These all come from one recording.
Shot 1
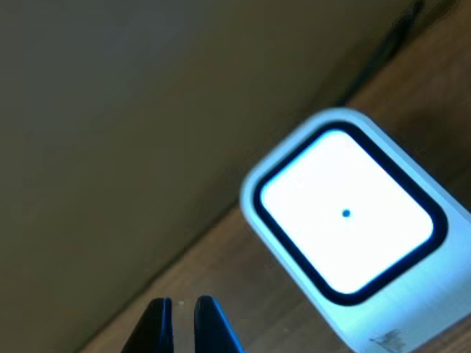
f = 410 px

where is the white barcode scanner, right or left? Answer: right
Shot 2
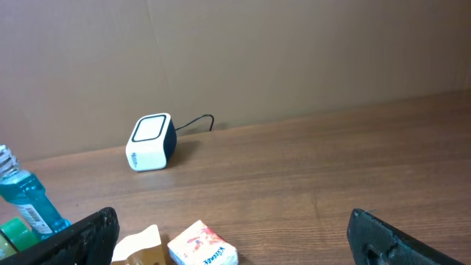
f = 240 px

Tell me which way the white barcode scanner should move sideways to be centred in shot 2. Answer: right
